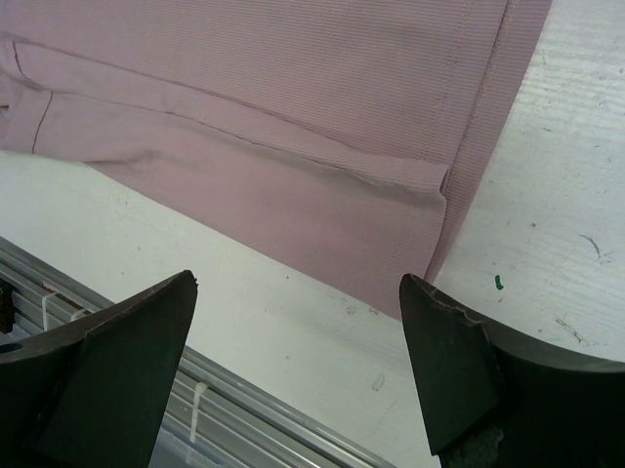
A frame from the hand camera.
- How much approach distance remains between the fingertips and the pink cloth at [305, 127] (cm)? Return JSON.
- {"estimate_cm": 11}
